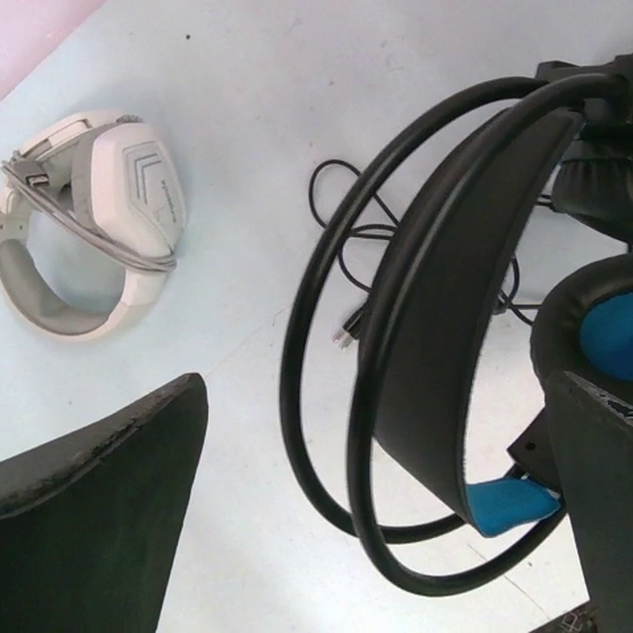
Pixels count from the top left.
Would tapping the white headphones from the left move it closer to the middle of the image?
Yes
Should a hand pushing the white headphones toward the gripper rest on its right side, camera's view?
No
